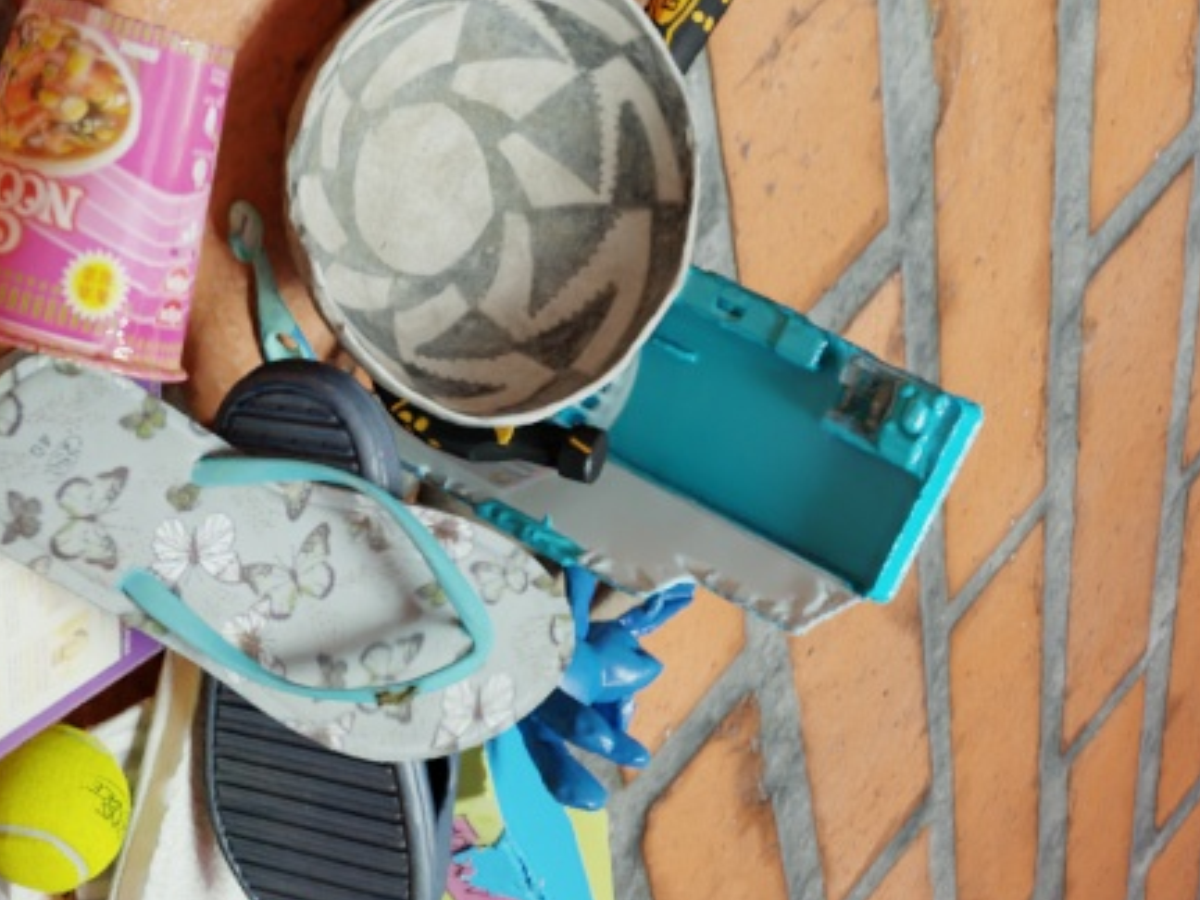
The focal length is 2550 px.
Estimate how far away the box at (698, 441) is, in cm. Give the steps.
Edges: (407, 456), (980, 411)
Actual span ~ 24.1 cm
Span in pixels = sqrt((980 - 407)**2 + (456 - 411)**2) = 575 px
Depth = focal length * actual span / span in pixels = 2550 * 24.1 / 575 = 106.9 cm
